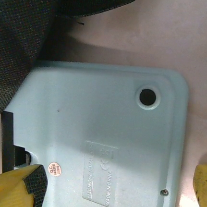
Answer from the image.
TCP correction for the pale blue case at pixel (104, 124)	Left by 1cm / up by 2cm
